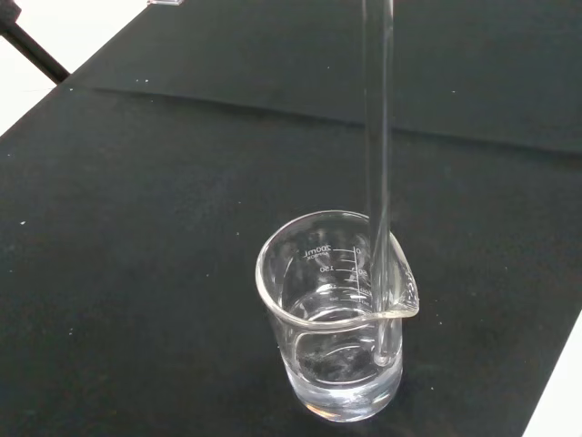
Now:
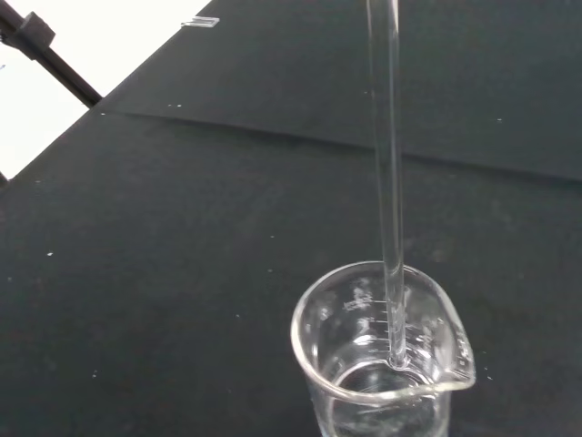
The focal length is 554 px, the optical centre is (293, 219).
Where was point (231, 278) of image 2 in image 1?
[200, 241]
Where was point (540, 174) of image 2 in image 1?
[490, 141]
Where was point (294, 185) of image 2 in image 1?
[260, 155]
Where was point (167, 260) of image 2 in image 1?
[138, 227]
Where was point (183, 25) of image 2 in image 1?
[149, 3]
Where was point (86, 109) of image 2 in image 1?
[53, 85]
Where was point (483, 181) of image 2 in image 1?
[437, 149]
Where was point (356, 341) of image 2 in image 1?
[317, 291]
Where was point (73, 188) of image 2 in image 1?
[42, 160]
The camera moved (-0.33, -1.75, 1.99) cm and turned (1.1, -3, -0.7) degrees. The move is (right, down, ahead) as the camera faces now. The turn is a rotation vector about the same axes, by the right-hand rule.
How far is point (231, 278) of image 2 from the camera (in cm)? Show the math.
Match in image 1: (200, 241)
Lens distortion: small
Without the rotation = (200, 241) rotated by (-1.1, 3, 0.7) degrees = (229, 251)
Shift in y = 251 - 278 = -27 px
Pixels from centre = 251 - 219 = 32 px
Depth = (focal length · move down - pixels from centre · move ahead) / shift = (554 · (-1.75) - 32 · 1.99) / (-27) = (-969.5 - 63.68) / (-27) = -1033.18 / (-27) = 38.3 cm
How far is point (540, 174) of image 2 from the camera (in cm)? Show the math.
Match in image 1: (490, 141)
Lens distortion: small
Without the rotation = (490, 141) rotated by (-1.1, 3, 0.7) degrees = (524, 153)
Shift in y = 153 - 174 = -21 px
Pixels from centre = 153 - 219 = -66 px
Depth = (focal length · move down - pixels from centre · move ahead) / shift = (554 · (-1.75) - (-66) · 1.99) / (-21) = (-969.5 - (-131.34)) / (-21) = -838.16 / (-21) = 39.9 cm
